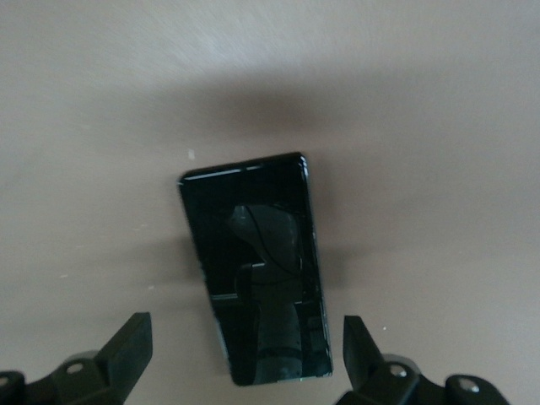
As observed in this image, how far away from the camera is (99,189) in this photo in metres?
0.189

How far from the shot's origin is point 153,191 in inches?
7.50

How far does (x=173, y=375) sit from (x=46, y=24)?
0.234 metres

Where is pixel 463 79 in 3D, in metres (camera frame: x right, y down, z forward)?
(0.103, -0.067, 0.173)

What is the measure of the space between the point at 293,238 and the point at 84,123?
132 millimetres

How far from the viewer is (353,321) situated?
137mm

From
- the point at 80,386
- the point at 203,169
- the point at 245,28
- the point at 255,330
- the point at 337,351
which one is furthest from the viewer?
the point at 337,351

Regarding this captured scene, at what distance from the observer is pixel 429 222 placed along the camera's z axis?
20.2 cm

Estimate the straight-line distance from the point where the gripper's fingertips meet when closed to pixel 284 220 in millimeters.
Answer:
59

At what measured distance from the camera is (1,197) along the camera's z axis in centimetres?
18.9

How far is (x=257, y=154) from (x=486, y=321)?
201mm

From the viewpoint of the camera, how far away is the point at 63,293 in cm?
21.3

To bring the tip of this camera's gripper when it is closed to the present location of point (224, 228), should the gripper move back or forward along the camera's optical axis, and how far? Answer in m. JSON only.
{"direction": "forward", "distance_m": 0.027}

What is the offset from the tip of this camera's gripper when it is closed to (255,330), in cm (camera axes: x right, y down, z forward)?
(0.0, 2.4, 5.3)

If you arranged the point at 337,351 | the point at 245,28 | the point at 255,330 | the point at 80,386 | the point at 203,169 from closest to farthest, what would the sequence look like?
the point at 80,386
the point at 245,28
the point at 203,169
the point at 255,330
the point at 337,351

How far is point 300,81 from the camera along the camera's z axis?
0.563ft

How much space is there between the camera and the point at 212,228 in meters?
0.191

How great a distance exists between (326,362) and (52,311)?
0.624ft

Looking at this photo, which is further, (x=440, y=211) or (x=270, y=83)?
(x=440, y=211)

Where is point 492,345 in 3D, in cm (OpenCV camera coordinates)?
(16.2, 10.4, 23.8)

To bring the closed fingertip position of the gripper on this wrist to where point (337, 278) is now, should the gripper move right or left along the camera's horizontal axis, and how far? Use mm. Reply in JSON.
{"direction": "right", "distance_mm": 54}

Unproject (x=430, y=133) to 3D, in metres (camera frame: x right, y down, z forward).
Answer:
(0.089, -0.040, 0.183)

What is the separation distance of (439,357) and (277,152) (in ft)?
0.643

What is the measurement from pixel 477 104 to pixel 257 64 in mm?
122

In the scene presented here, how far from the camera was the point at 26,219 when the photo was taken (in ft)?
0.637

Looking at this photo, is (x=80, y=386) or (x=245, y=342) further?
(x=245, y=342)

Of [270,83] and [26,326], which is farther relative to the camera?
[26,326]
